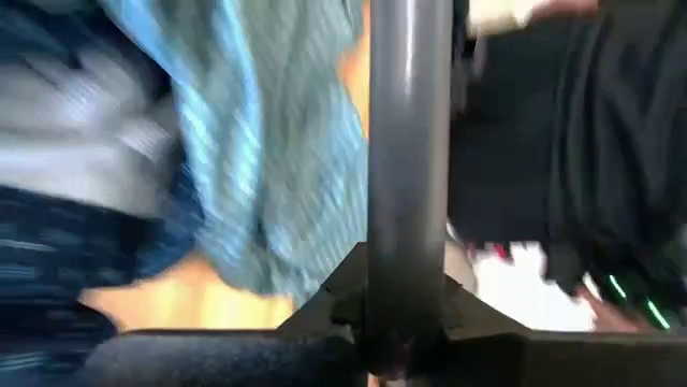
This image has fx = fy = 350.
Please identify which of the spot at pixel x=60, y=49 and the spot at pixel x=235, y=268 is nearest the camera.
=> The spot at pixel x=60, y=49.
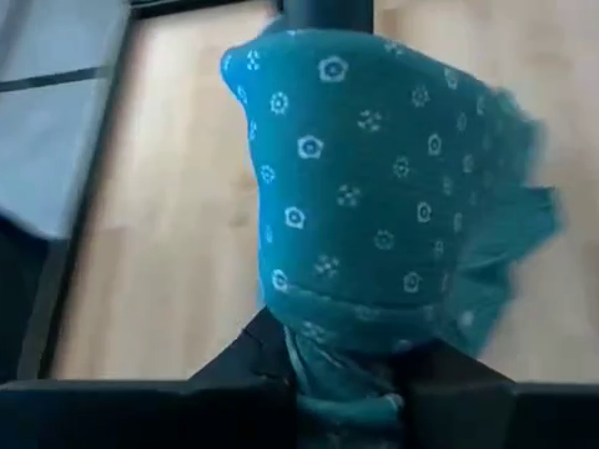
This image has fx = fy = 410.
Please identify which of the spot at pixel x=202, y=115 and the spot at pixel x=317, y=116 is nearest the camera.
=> The spot at pixel x=317, y=116.
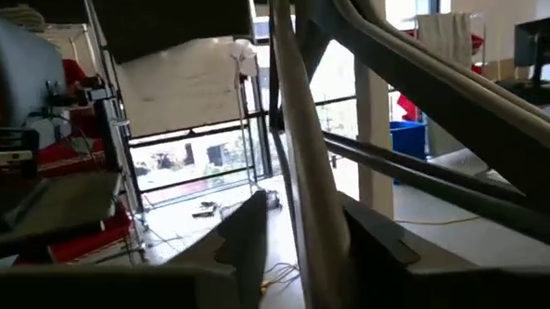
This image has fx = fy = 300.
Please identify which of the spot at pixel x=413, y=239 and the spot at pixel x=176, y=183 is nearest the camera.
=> The spot at pixel x=413, y=239.
